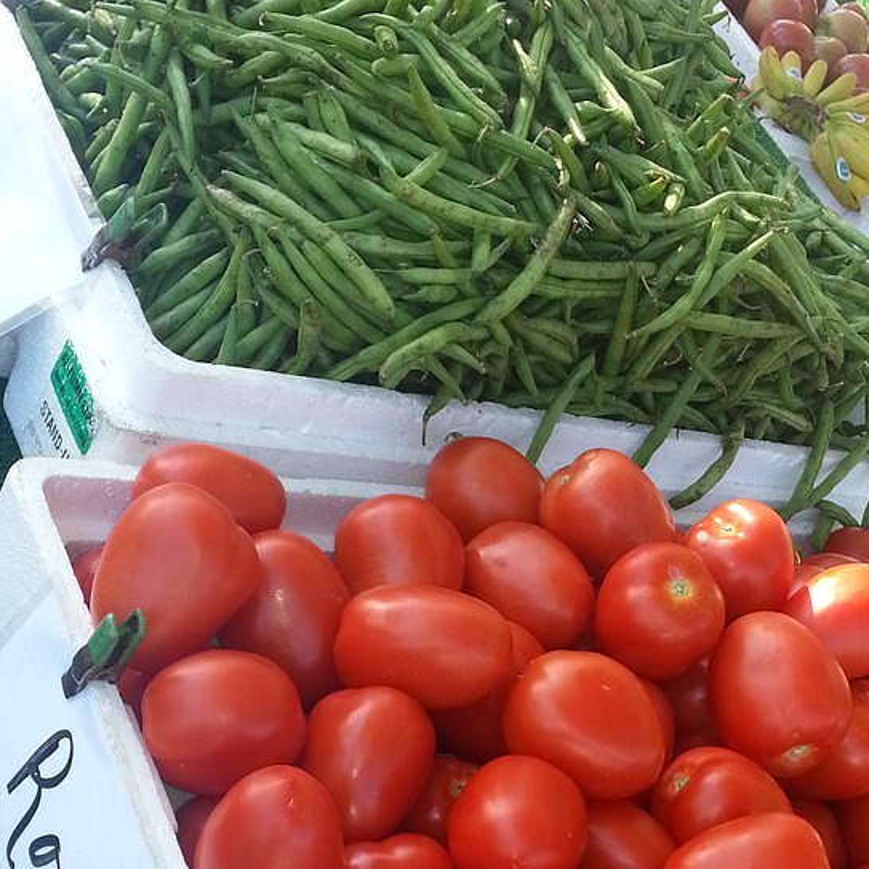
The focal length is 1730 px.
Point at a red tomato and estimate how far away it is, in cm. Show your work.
Position in the image: (175, 570)
Edge pixels: (143, 669), (199, 487)
Apparent size = √((199 − 143)² + (669 − 487)²) = 190 px
True size ≈ 7.1 cm
Distance from the camera = focal length × true size / apparent size = 1730 × 7.1 / 190 = 64.6 cm
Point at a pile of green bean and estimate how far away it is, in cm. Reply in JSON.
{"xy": [455, 157], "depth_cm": 84.9}
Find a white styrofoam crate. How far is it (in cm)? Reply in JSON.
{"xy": [348, 424], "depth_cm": 81.9}
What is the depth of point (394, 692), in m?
0.67
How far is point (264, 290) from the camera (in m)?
0.81
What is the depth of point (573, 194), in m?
0.85
